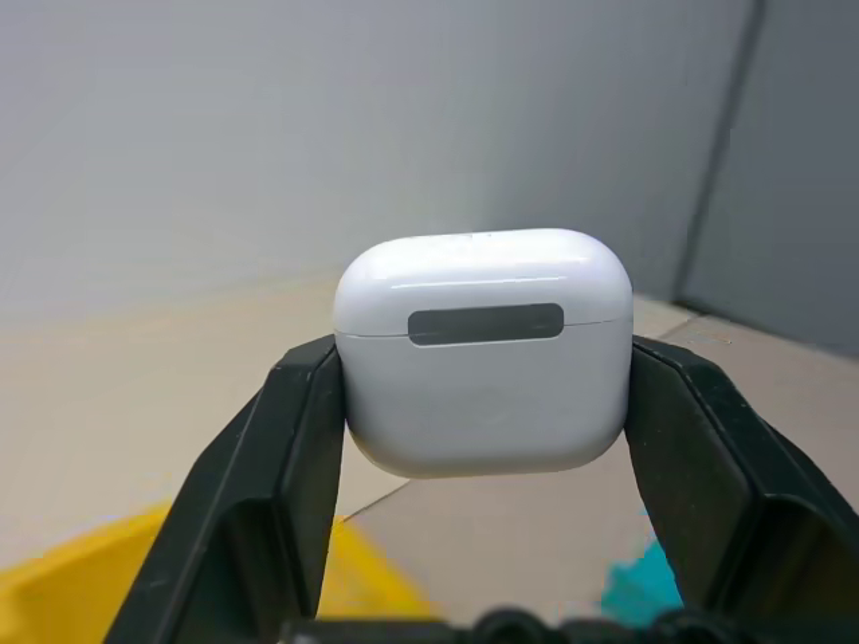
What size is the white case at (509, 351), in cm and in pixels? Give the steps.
Actual span ≈ 4.6 cm
Edges: (343, 360), (630, 345)
Span in the image = √((630 - 343)² + (360 - 345)²) = 287 px
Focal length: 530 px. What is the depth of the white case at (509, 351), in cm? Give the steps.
Depth = focal length · actual span / span in the image = 530 · 4.6 / 287 = 8.5 cm
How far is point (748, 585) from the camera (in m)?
0.064
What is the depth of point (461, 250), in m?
0.084
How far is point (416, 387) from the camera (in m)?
0.085
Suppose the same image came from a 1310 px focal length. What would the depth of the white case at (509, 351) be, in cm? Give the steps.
Depth = focal length · actual span / span in the image = 1310 · 4.6 / 287 = 21.0 cm
